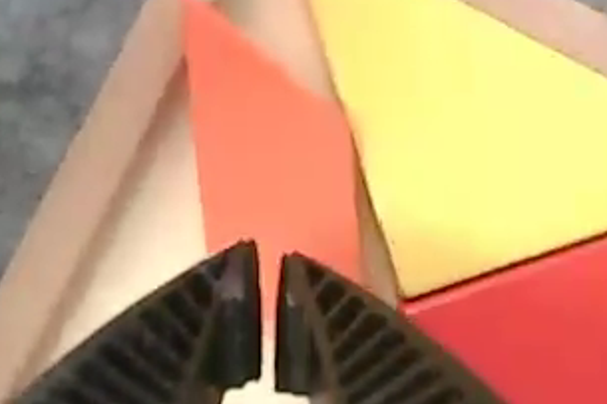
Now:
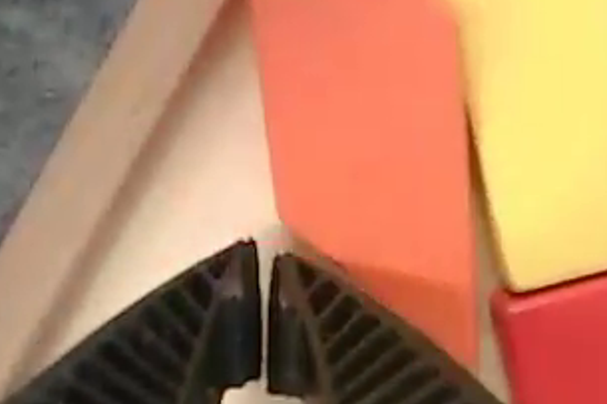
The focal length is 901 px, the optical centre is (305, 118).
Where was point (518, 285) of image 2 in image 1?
[408, 292]
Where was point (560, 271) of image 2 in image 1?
[440, 279]
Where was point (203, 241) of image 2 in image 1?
[159, 277]
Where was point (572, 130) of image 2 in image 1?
[442, 165]
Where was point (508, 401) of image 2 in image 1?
hidden
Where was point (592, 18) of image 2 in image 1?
[449, 79]
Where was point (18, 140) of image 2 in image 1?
[9, 206]
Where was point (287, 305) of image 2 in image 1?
on the gripper
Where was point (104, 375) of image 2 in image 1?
on the gripper
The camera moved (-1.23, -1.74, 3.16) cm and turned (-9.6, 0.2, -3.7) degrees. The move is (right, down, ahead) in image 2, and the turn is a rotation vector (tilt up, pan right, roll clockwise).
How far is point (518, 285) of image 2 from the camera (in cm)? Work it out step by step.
Match in image 1: (408, 292)
Lens distortion: small
Corrected for the turn = (408, 292) rotated by (9.6, -0.2, 3.7) degrees = (397, 145)
Parallax in y = 145 - 285 = -140 px
Pixels from centre = 145 - 118 = 27 px
Depth = (focal length · move down - pixels from centre · move ahead) / parallax = (901 · (-1.74) - 27 · 3.16) / (-140) = (-1567.74 - 85.32) / (-140) = -1653.06 / (-140) = 11.8 cm
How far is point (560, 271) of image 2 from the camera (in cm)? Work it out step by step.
Match in image 1: (440, 279)
Lens distortion: small
Corrected for the turn = (440, 279) rotated by (9.6, -0.2, 3.7) degrees = (429, 135)
Parallax in y = 135 - 271 = -136 px
Pixels from centre = 135 - 118 = 17 px
Depth = (focal length · move down - pixels from centre · move ahead) / parallax = (901 · (-1.74) - 17 · 3.16) / (-136) = (-1567.74 - 53.72) / (-136) = -1621.46 / (-136) = 11.9 cm
